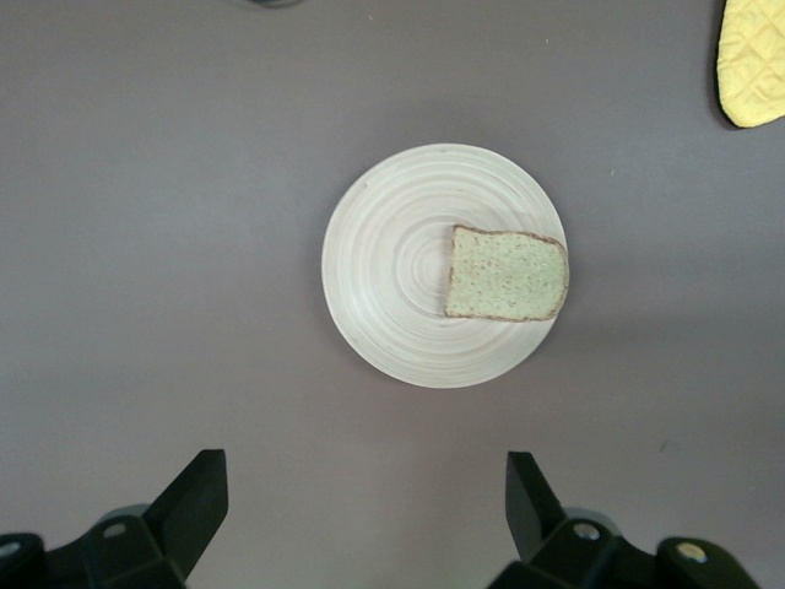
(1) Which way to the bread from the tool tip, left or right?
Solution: right
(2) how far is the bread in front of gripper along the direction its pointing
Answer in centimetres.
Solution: 42.1
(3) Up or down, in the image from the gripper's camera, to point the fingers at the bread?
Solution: up
